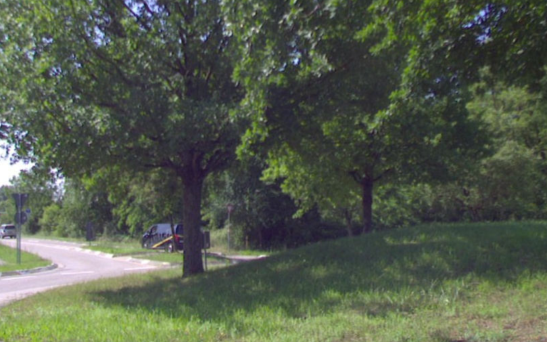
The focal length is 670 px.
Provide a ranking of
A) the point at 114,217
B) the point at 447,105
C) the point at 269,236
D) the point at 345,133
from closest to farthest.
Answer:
the point at 345,133 < the point at 447,105 < the point at 269,236 < the point at 114,217

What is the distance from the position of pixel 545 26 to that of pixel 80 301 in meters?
8.27

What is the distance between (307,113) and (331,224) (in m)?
29.8

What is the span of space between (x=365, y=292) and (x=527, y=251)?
8.18 ft

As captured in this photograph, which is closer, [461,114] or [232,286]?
[232,286]

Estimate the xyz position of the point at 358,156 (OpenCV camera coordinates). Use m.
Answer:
(2.35, -0.39, 19.42)

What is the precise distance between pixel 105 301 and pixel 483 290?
6.63 m

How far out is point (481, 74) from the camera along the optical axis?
7972 millimetres

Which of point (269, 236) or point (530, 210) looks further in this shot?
point (269, 236)

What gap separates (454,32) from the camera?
352 inches

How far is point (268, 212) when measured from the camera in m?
43.2

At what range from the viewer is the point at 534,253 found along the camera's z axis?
9.40 m

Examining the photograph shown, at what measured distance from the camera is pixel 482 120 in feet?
68.5

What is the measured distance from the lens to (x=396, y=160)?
20.0m

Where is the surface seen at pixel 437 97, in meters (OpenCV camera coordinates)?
(4.58, -2.01, 19.95)

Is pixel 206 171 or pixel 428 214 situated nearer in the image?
pixel 206 171

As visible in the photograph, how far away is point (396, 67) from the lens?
11.2 meters

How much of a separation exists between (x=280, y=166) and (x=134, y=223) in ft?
116

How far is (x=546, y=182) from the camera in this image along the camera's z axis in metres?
39.9

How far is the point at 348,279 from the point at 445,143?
9.26m

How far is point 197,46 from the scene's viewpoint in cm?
1131

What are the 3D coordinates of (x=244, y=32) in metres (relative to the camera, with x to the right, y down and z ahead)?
(-0.25, -1.10, 5.58)

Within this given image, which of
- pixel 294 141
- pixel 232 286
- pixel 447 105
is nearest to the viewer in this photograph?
pixel 232 286
